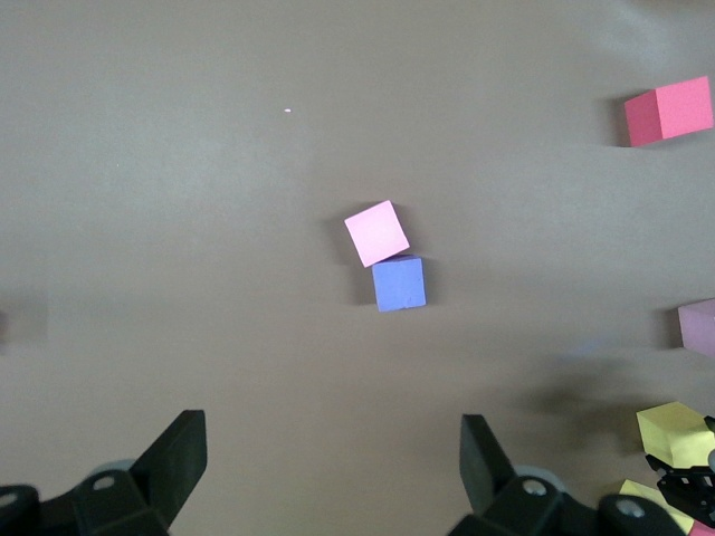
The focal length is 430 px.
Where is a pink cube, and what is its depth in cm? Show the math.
Pixel: (674, 111)
Endpoints: (663, 86), (675, 135)
Apparent size = sqrt((675 - 663)^2 + (135 - 86)^2) = 50 px
Actual size: about 5.8 cm
Depth = focal length * actual size / apparent size = 430 * 5.8 / 50 = 49.9 cm
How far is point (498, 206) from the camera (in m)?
0.575
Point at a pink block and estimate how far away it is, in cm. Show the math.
Pixel: (375, 229)
Endpoints: (366, 210), (387, 257)
Apparent size = sqrt((387 - 366)^2 + (257 - 210)^2) = 51 px
Actual size: about 6.1 cm
Depth = focal length * actual size / apparent size = 430 * 6.1 / 51 = 51.4 cm
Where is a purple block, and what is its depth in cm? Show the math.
Pixel: (696, 315)
Endpoints: (696, 303), (696, 351)
Apparent size = 351 - 303 = 48 px
Actual size: about 6.4 cm
Depth = focal length * actual size / apparent size = 430 * 6.4 / 48 = 57.3 cm
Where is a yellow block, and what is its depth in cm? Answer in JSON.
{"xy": [676, 436], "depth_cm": 55.4}
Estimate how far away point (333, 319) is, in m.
0.594
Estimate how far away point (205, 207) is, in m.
0.573
